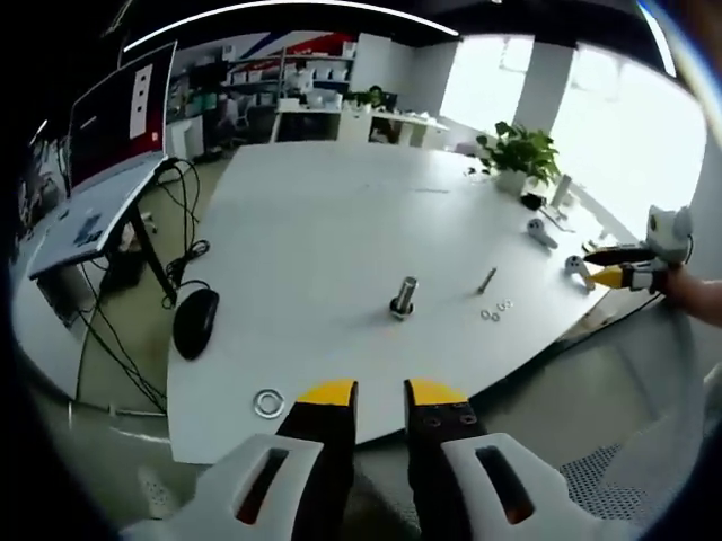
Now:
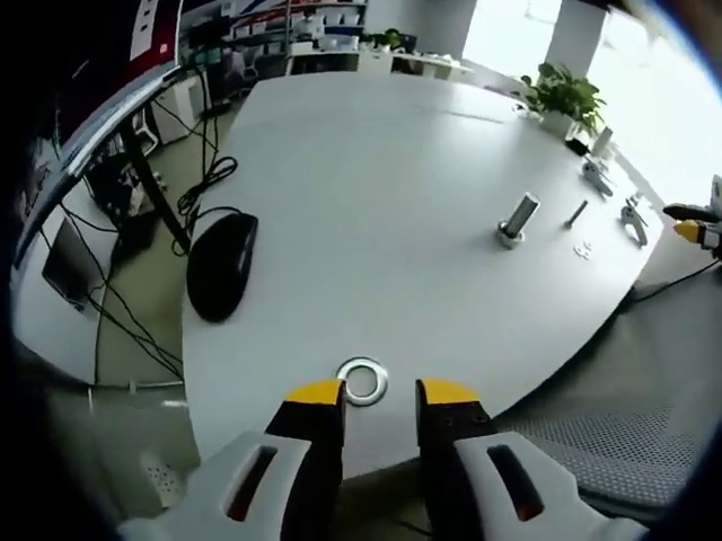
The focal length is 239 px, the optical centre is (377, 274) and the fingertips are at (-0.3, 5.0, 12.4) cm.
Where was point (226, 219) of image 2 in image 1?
[198, 292]
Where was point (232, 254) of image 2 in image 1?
[201, 318]
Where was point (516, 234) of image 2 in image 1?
[404, 310]
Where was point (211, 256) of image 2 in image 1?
[188, 319]
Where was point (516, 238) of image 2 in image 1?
[405, 313]
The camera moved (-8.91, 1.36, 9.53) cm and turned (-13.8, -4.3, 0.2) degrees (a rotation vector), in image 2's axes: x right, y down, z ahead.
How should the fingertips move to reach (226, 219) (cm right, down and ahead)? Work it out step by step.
Match in image 1: (198, 292)
Lens distortion: too large to triangulate
Estimated depth ~ 19.7 cm
Right of the camera ~ -14.9 cm
Down from the camera ~ -5.5 cm
Offset = (right, down, depth) - fingertips = (-14.9, -5.5, 19.7) - (-0.3, 5.0, 12.4) = (-14.6, -10.5, 7.3) cm
Between the fingers? no
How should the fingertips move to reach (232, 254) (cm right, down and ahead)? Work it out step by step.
Match in image 1: (201, 318)
Lens distortion: too large to triangulate
Estimated depth ~ 17.3 cm
Right of the camera ~ -12.1 cm
Down from the camera ~ -1.7 cm
Offset = (right, down, depth) - fingertips = (-12.1, -1.7, 17.3) - (-0.3, 5.0, 12.4) = (-11.8, -6.7, 4.9) cm
Between the fingers? no
